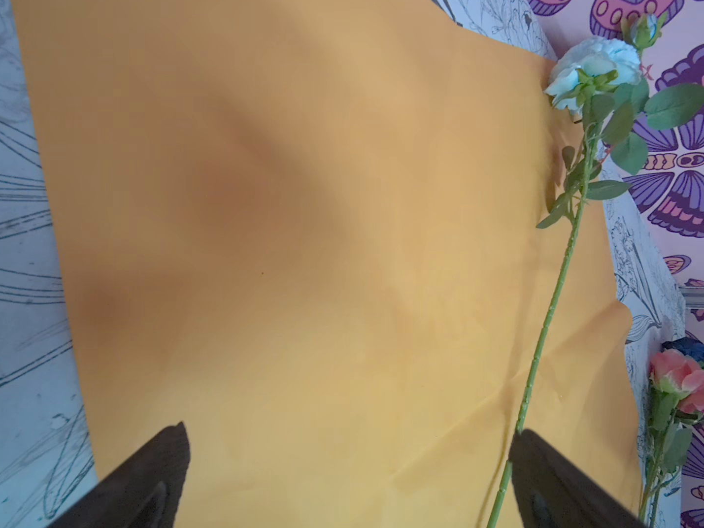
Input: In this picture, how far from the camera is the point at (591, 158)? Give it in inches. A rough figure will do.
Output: around 13 inches
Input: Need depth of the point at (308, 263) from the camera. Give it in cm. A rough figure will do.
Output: around 18 centimetres
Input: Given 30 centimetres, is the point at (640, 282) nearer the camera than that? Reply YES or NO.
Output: NO
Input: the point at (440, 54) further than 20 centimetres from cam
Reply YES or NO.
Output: YES
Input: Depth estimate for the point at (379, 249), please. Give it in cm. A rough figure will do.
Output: around 21 centimetres
